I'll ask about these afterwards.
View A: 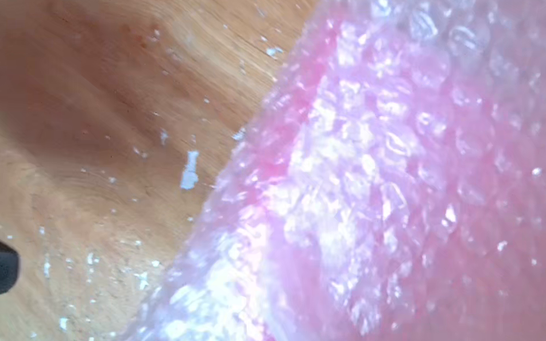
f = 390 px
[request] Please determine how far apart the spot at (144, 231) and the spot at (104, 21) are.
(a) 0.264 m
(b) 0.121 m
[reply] b
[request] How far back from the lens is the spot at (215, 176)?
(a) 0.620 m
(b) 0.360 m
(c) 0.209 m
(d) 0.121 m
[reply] c
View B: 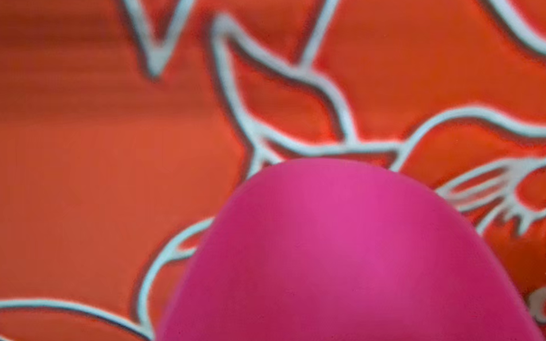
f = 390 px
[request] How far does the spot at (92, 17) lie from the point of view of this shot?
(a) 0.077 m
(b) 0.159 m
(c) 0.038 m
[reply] b
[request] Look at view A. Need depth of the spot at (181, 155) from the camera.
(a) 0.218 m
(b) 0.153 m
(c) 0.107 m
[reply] a
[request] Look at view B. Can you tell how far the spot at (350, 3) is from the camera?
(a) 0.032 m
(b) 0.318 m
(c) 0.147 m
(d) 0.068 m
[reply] c
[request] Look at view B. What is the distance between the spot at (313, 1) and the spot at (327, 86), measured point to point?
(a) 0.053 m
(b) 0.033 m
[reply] b
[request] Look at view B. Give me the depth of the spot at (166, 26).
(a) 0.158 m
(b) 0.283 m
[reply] a
